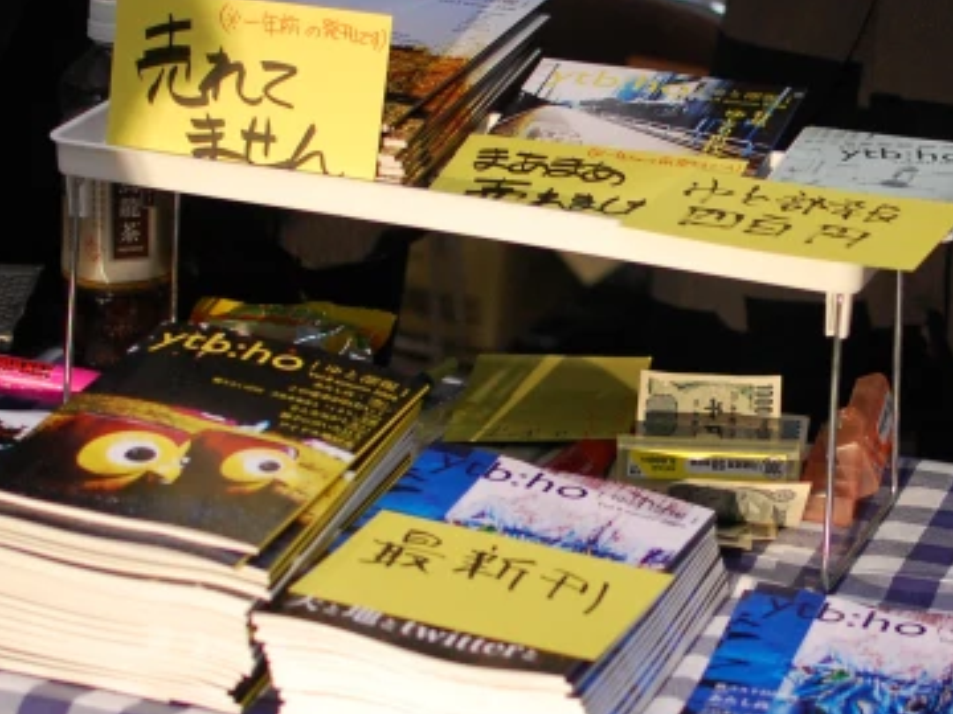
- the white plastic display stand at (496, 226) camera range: 1.52 m.
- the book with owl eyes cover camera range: 1.51 m.
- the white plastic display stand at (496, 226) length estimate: 0.43 m.
